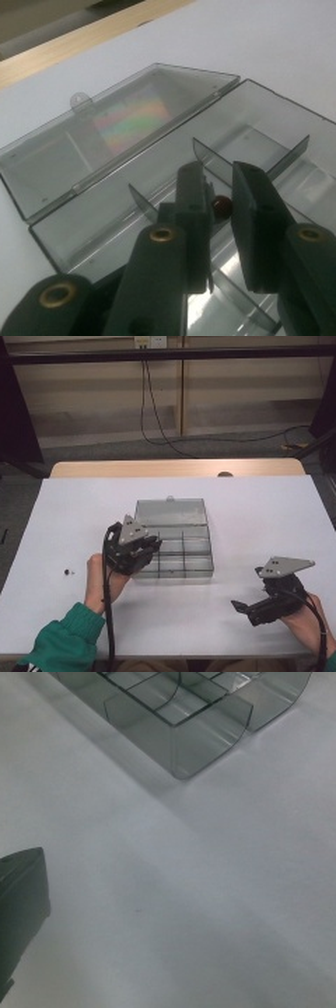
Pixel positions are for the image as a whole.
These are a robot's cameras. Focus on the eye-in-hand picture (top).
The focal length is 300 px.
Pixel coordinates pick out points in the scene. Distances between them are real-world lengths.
how far the spot at pixel <318, 45> from the spot at pixel <287, 237>
33.6 cm
What distance is there between the spot at pixel <279, 67> and the spot at pixel <107, 110>?
18.2 cm
Work out how far the spot at pixel <107, 110> is from the camera's viewpoint.
29.3 cm
What's the range from the camera to the spot at pixel <279, 67>?
31.1 cm
